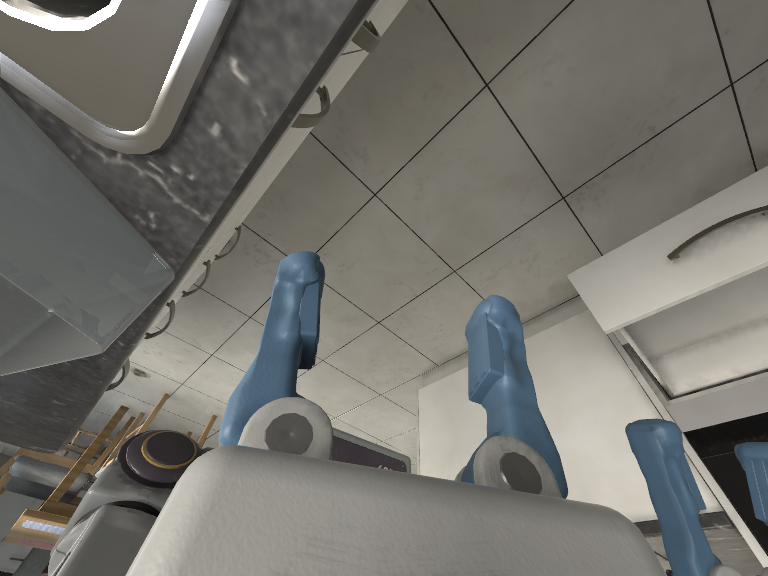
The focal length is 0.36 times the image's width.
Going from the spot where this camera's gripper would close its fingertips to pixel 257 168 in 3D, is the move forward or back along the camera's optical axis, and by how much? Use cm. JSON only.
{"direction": "forward", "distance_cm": 12.5}

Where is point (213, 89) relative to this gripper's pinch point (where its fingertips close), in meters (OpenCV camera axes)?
(-0.124, -0.140, 0.086)

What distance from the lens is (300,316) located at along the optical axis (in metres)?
0.089

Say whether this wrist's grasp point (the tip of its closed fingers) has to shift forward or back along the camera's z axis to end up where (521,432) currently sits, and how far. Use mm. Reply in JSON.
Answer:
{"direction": "back", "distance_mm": 47}

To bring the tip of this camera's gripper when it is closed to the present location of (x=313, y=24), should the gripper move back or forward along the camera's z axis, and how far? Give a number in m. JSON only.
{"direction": "forward", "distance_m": 0.061}

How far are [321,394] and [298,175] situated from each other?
5.057 ft

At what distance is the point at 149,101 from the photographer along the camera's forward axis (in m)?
0.214

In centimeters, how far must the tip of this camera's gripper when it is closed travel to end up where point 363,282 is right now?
134.8

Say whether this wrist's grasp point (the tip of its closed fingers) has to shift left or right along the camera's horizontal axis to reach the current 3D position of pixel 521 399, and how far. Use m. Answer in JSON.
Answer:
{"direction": "right", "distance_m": 0.033}

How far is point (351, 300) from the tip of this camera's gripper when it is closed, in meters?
1.435

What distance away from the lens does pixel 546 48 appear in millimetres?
872

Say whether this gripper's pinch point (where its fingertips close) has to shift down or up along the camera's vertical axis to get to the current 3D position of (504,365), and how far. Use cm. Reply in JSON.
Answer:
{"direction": "down", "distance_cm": 2.0}

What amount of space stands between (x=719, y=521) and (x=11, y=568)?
5.467 metres

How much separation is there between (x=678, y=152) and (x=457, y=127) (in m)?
0.752

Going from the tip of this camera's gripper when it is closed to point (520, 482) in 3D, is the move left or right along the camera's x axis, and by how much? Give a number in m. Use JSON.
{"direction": "right", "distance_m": 0.023}

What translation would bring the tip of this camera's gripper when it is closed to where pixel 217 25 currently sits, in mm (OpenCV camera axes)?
(-107, -163, 60)

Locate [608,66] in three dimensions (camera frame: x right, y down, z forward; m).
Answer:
(0.660, -0.651, 0.889)

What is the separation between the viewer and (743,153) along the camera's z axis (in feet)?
3.314

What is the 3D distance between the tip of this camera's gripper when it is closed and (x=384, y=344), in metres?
1.658

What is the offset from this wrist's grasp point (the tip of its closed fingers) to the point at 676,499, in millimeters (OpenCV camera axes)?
(136, 99, 24)
